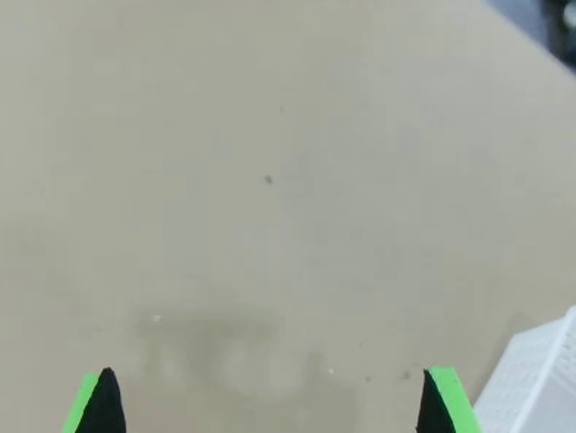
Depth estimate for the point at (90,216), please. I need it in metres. About 0.317 metres
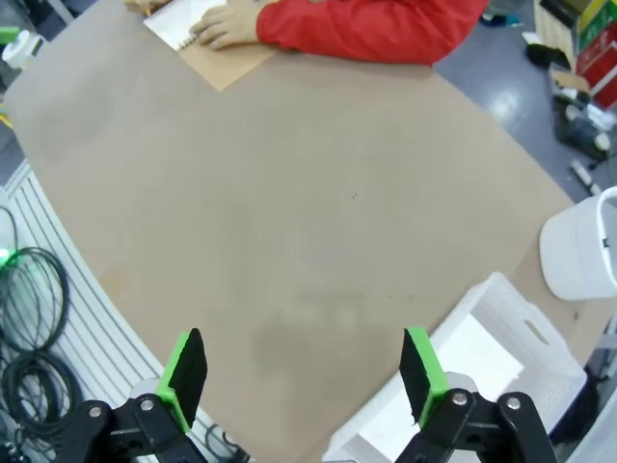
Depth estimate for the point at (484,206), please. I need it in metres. About 0.451 metres
